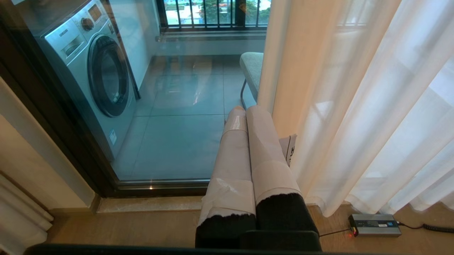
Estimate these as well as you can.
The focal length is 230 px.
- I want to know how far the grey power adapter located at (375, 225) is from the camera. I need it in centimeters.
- 118.4 centimeters.
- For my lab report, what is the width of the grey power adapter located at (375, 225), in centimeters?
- 10.6 centimeters.
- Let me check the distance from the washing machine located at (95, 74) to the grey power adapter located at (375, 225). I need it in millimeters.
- 1457 millimeters.
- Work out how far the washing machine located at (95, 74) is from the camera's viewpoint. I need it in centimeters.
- 79.0 centimeters.
